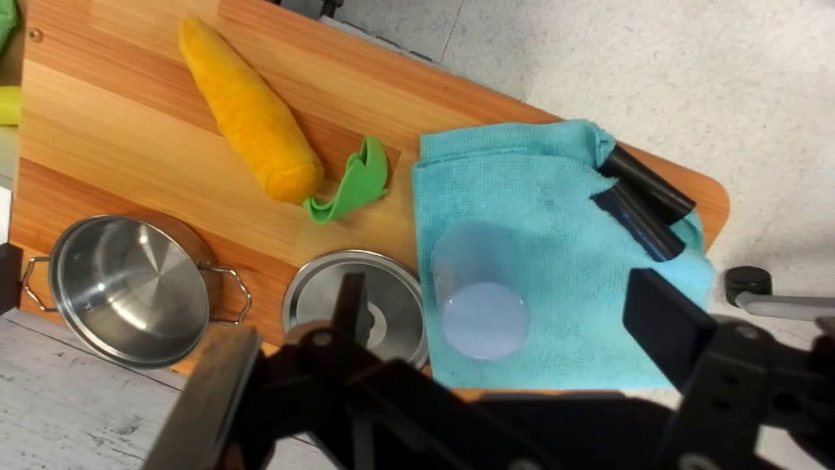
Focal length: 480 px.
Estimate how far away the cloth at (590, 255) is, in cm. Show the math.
True span ≈ 15.0 cm
Edge pixels: (418, 266), (704, 249)
Apparent span = √((704 − 418)² + (266 − 249)²) = 287 px
Distance from the camera = focal length × true span ÷ apparent span = 480 × 15.0 ÷ 287 = 25.1 cm
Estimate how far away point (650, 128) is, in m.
0.793
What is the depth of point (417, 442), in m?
0.079
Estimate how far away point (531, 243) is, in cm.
26.3
